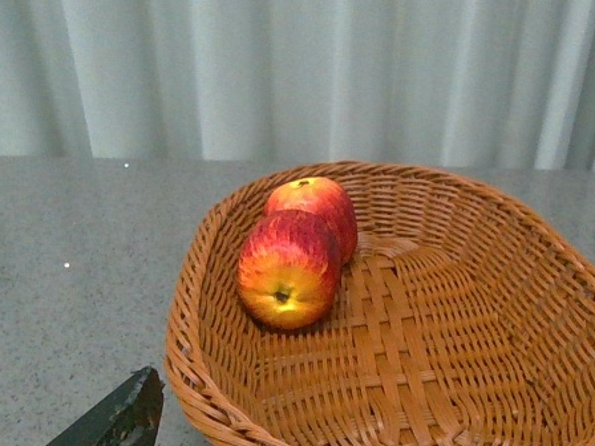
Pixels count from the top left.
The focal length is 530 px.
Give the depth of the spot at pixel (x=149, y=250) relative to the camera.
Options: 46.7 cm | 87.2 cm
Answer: 46.7 cm
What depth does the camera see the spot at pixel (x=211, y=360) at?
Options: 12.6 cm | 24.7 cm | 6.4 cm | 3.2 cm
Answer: 24.7 cm
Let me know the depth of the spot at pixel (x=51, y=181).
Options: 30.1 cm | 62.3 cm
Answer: 62.3 cm
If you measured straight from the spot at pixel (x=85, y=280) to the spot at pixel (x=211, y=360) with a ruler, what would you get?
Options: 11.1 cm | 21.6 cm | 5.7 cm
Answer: 21.6 cm
